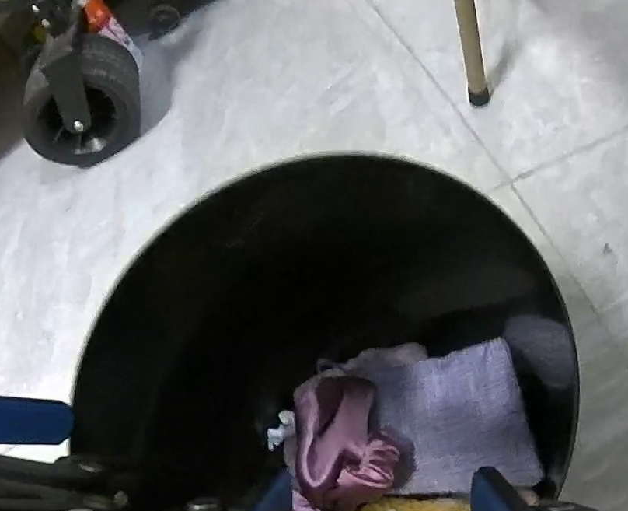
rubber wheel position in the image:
(86,101)
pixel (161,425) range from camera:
0.298 meters
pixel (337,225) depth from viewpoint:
0.299 meters
